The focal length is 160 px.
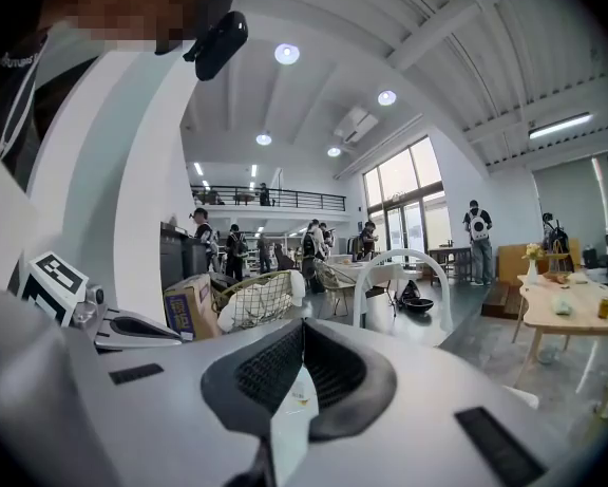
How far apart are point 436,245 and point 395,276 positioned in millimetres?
3572

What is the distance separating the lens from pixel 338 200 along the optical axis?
6959 mm

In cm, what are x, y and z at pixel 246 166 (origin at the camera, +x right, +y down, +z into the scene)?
(-231.8, -308.7, 582.4)

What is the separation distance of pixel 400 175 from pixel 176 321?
20.843 feet

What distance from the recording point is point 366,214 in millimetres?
6118

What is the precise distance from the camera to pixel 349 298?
1.809 metres

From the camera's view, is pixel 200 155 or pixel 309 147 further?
pixel 309 147

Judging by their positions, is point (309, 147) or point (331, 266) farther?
point (309, 147)

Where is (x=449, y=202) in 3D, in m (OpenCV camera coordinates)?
(3.725, -1.046, 3.167)

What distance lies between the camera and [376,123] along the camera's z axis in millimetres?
4133

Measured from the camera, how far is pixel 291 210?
6.215 m

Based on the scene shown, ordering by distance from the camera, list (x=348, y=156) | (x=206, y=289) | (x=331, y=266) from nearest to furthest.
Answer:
(x=206, y=289) → (x=331, y=266) → (x=348, y=156)

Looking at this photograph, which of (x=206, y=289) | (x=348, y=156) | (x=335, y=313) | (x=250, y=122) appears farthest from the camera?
(x=348, y=156)

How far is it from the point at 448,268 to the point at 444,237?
1105 mm

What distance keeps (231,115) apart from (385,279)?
20.615ft

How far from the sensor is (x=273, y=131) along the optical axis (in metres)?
5.260

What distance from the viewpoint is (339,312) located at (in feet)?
6.424

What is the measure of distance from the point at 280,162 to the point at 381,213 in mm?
4466

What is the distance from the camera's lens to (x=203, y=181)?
5.521m

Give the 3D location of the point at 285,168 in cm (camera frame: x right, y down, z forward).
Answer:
(-75.5, -303.3, 606.0)

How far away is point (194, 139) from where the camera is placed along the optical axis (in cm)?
467.5

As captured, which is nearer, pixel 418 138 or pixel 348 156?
pixel 418 138

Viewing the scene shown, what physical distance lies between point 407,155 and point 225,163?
6.612 meters
